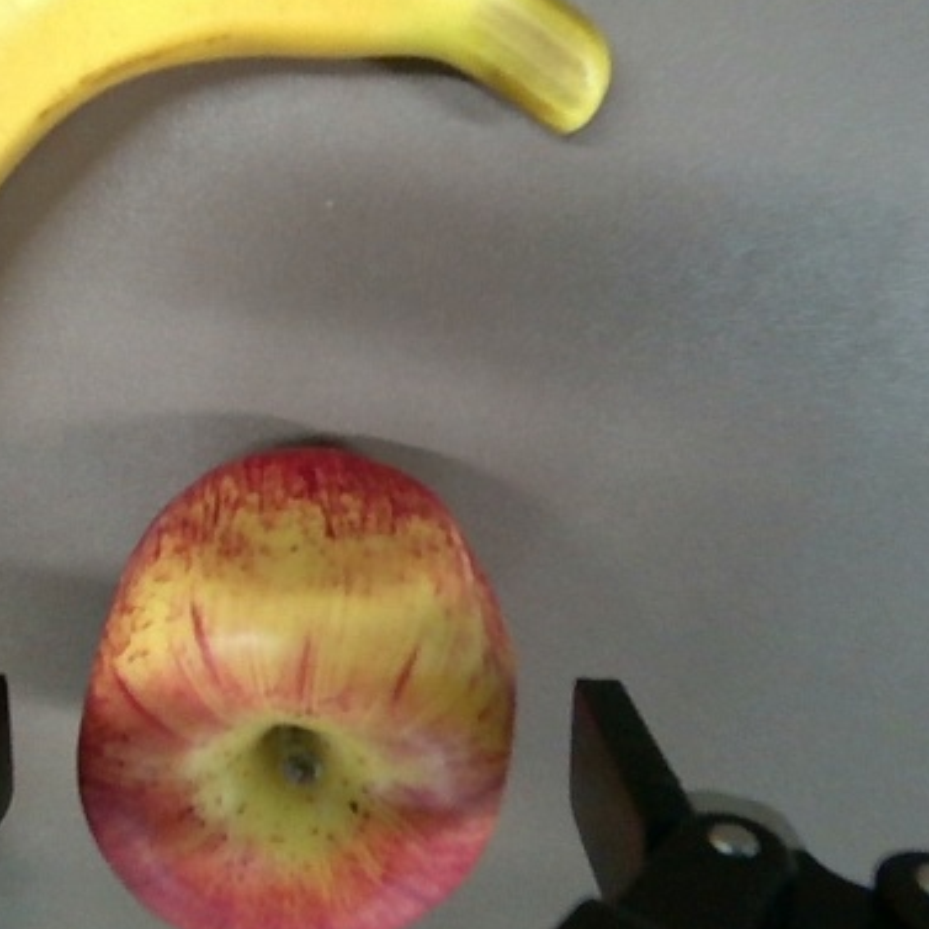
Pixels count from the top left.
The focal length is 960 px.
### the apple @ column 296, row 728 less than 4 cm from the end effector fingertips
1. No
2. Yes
2.

